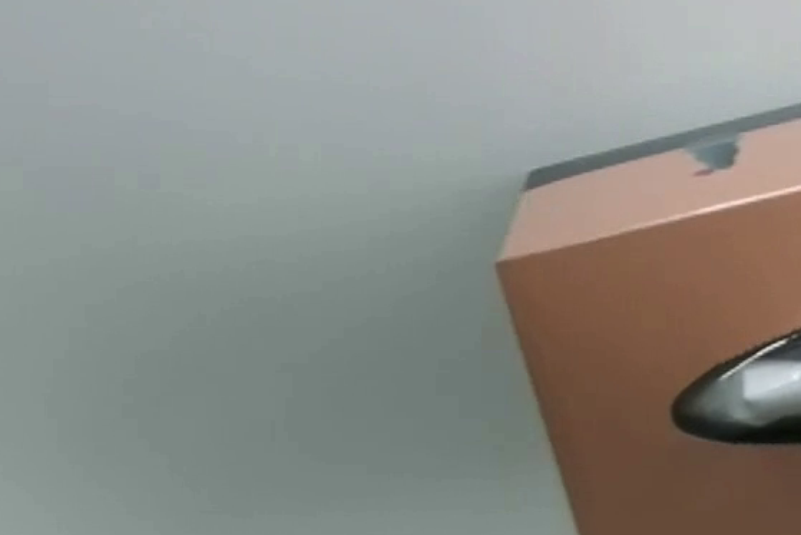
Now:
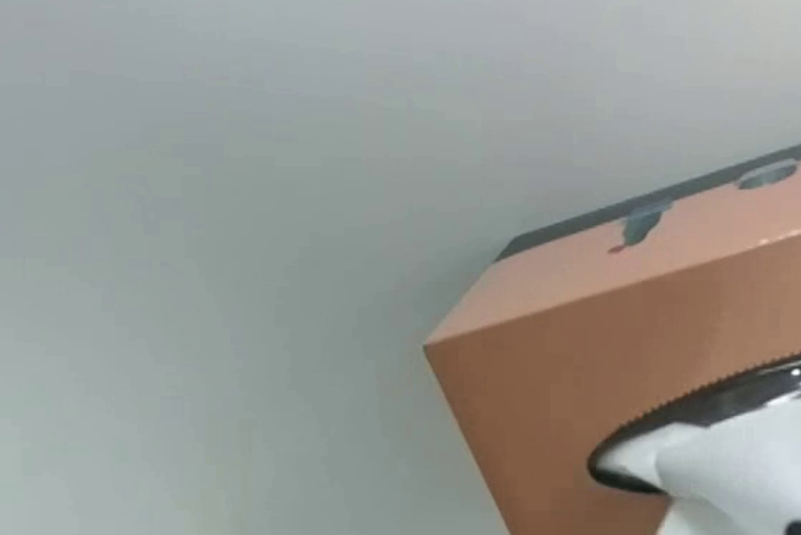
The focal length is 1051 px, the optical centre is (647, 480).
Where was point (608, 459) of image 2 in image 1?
[698, 403]
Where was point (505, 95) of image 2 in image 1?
[536, 8]
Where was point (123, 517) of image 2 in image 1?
[6, 485]
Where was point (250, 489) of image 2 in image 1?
[174, 454]
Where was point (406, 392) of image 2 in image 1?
[380, 344]
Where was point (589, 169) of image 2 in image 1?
[621, 101]
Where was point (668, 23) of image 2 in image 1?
out of view
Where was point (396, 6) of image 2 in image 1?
out of view
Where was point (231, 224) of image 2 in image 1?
[187, 134]
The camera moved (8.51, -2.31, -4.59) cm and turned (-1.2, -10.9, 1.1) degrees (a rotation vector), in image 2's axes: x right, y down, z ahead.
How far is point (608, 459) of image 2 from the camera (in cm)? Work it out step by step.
In image 1: (698, 403)
Lens distortion: small
Corrected for the turn = (698, 403) rotated by (1.2, 10.9, -1.1) degrees = (901, 375)
Disparity in x = 901 - 608 = 293 px
Pixels from centre = 901 - 647 = 254 px
Depth = (focal length * move right - pixels from centre * move ahead) / disparity = (1051 * 8.51 - 254 * (-4.59)) / 293 = (8944.01 - (-1165.86)) / 293 = 10109.87 / 293 = 34.5 cm
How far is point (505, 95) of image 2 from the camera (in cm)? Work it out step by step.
In image 1: (536, 8)
Lens distortion: small
Corrected for the turn = (536, 8) rotated by (1.2, 10.9, -1.1) degrees = (727, -17)
Disparity in x = 727 - 505 = 222 px
Pixels from centre = 727 - 647 = 80 px
Depth = (focal length * move right - pixels from centre * move ahead) / disparity = (1051 * 8.51 - 80 * (-4.59)) / 222 = (8944.01 - (-367.2)) / 222 = 9311.21 / 222 = 41.9 cm
